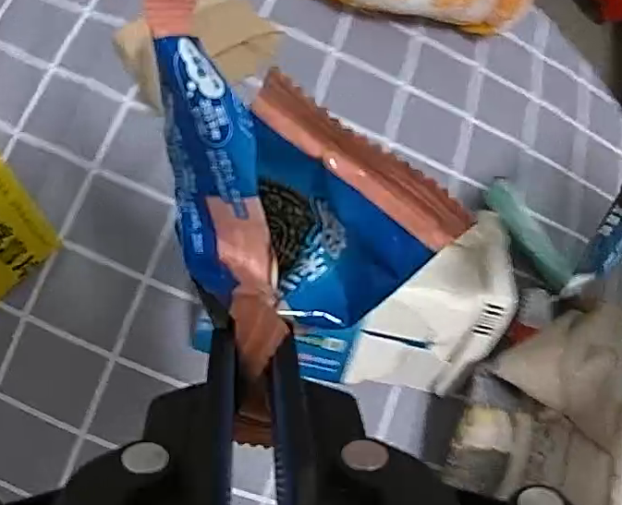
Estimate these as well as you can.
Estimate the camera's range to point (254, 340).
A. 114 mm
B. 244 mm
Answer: A.
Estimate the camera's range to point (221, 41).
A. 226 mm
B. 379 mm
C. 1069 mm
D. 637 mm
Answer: A.
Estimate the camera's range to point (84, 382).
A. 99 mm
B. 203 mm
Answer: B.
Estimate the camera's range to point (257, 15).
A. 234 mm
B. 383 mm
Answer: A.
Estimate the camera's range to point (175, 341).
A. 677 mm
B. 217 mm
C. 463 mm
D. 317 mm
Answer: B.
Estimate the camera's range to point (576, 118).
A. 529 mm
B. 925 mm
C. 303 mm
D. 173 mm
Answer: C.
